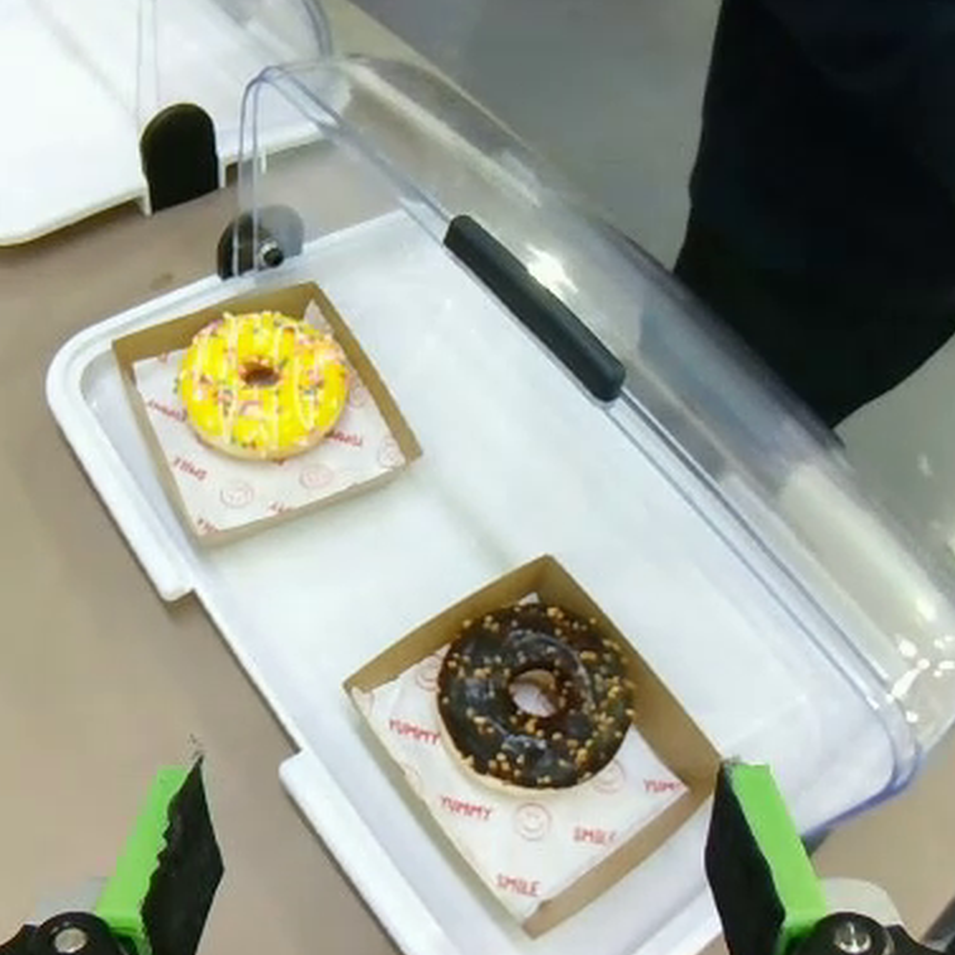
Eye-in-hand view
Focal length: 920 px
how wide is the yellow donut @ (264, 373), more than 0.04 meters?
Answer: yes
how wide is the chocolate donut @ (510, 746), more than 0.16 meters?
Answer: no
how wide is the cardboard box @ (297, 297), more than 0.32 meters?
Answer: no
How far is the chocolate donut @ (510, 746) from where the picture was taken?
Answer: About 40.3 centimeters from the camera.
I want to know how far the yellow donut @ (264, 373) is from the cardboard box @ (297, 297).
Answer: Approximately 6.2 centimeters.
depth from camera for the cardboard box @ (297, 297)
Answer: 53.4 centimeters or so.
